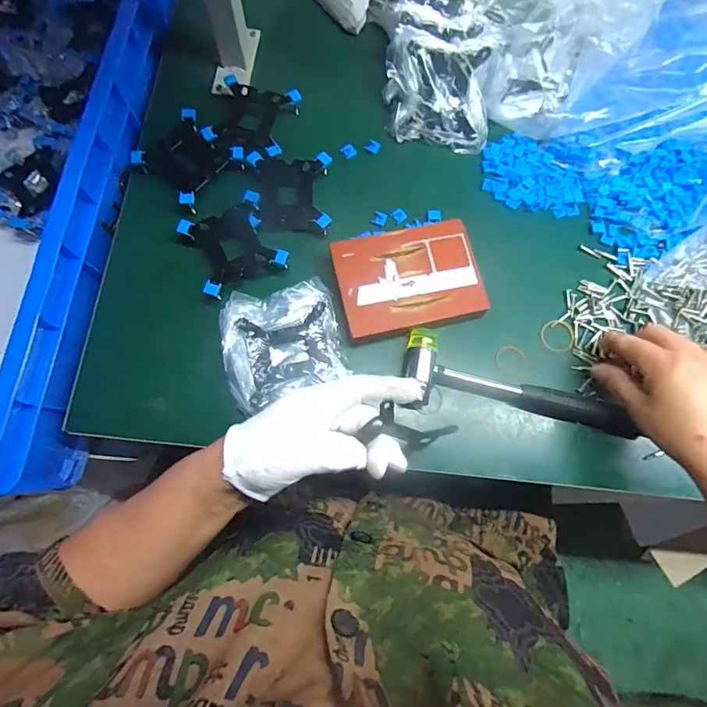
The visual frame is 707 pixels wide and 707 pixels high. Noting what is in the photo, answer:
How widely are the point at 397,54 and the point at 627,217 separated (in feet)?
0.988

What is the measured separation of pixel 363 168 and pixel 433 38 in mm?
144

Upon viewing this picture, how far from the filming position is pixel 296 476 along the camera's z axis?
12.16 inches

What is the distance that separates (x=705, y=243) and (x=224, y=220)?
1.659 ft

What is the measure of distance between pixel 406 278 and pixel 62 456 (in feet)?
1.264

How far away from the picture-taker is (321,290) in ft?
1.400

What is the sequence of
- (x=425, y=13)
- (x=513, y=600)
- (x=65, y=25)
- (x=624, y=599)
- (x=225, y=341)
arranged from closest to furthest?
(x=513, y=600) → (x=225, y=341) → (x=425, y=13) → (x=65, y=25) → (x=624, y=599)

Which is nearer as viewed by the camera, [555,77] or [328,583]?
[328,583]

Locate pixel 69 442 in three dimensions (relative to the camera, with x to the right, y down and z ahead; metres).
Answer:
(-0.284, 0.089, 0.434)

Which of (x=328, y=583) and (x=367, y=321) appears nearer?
(x=328, y=583)

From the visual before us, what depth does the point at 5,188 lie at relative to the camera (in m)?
0.476

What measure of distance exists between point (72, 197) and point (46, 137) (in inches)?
5.94

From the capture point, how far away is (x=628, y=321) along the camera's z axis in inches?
17.59

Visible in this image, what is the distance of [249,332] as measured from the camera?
41.1 centimetres

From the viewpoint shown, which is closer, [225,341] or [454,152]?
[225,341]

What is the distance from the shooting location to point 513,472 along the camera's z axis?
41.0 centimetres

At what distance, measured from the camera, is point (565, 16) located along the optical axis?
51.0cm

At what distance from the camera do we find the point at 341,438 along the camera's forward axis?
1.074 feet

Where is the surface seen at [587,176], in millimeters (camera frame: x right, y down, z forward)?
(259, -195, 480)

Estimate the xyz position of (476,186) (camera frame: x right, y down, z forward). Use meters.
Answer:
(0.136, -0.185, 0.481)

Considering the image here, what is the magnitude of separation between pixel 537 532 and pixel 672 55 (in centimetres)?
59.0

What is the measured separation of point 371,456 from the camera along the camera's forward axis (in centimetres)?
32.4

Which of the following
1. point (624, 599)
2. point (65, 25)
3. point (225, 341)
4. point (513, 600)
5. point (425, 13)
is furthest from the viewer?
point (624, 599)
